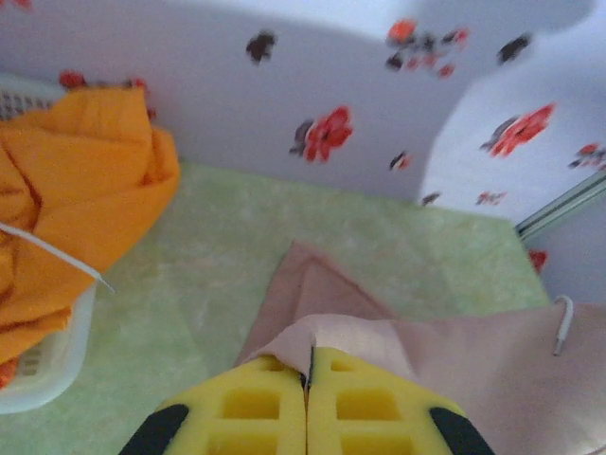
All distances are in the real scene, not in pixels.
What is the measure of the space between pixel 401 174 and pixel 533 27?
0.290m

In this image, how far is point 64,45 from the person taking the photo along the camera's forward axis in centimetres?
41.6

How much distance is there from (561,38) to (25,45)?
65.5cm

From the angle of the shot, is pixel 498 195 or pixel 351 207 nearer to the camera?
pixel 351 207

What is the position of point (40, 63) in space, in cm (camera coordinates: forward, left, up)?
(42.9, 30.7, 19.0)

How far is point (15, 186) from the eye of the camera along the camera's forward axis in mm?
349

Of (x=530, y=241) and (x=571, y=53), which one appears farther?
(x=530, y=241)

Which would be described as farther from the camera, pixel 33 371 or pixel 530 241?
pixel 530 241

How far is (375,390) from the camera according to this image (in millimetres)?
70

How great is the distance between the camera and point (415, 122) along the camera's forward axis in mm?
580

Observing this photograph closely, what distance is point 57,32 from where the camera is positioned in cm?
40.3

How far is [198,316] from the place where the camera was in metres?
0.464

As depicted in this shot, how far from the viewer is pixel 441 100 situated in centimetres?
54.8

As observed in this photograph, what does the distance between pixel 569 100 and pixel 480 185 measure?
20.8 cm

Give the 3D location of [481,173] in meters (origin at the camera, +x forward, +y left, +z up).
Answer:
(0.710, -0.342, 0.102)

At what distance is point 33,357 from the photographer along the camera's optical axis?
1.160 feet

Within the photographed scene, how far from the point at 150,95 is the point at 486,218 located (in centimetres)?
72.5
